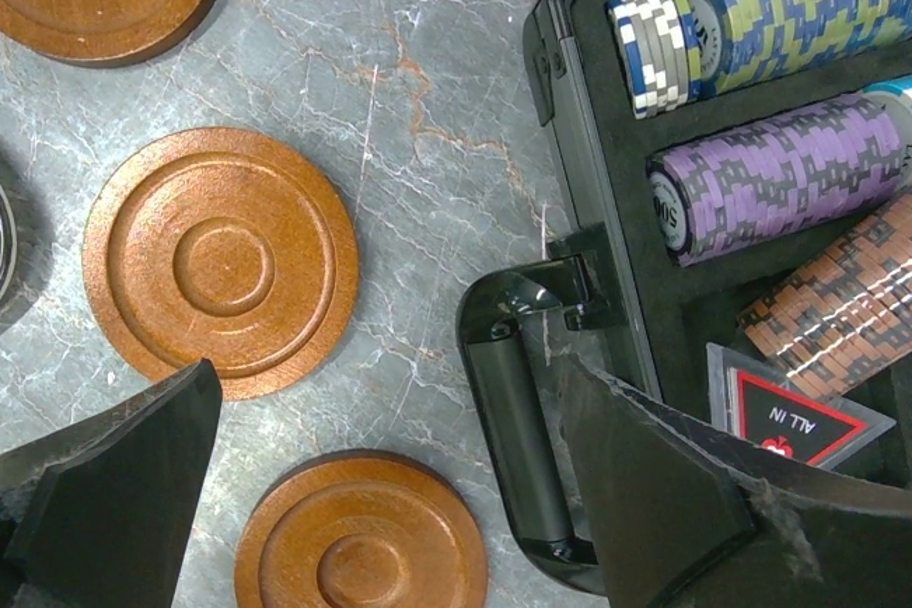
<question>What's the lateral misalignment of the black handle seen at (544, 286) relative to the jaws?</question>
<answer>right: 2.2 inches</answer>
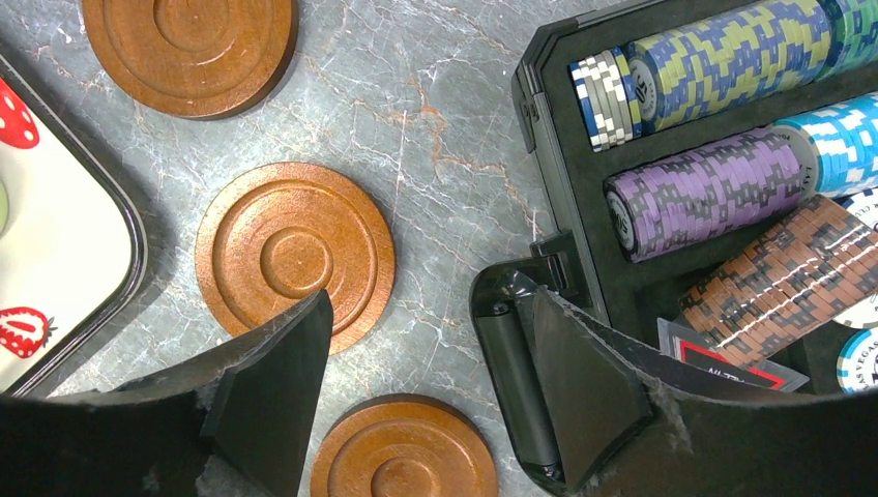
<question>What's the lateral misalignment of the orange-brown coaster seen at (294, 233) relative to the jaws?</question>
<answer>left: 3.0 inches</answer>
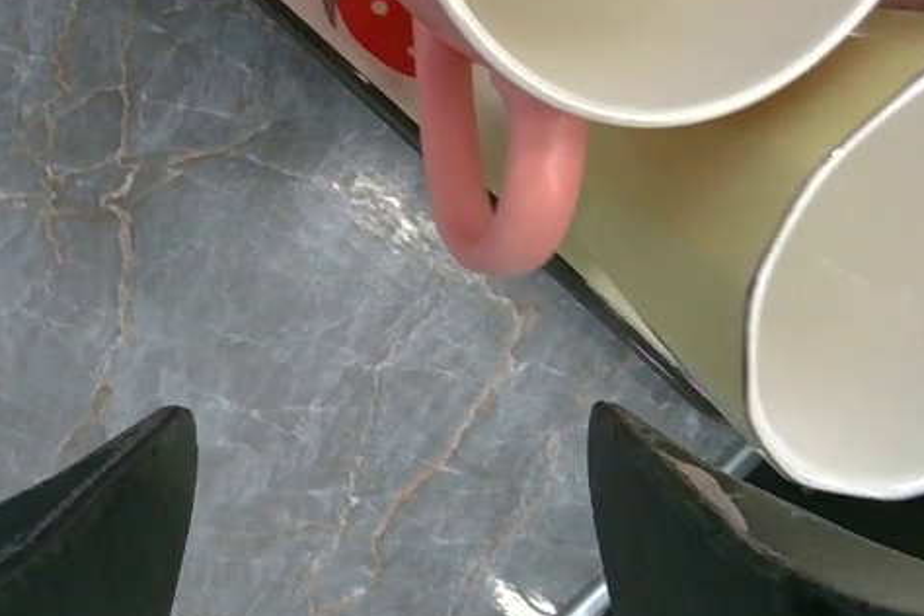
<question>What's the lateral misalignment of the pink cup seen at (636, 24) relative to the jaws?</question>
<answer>right: 1.7 inches</answer>
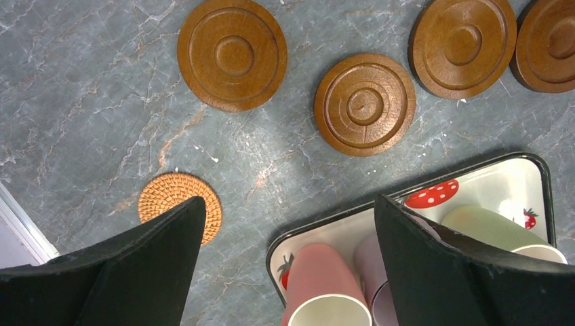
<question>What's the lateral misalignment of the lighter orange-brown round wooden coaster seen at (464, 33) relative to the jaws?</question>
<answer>right: 7.1 inches</answer>
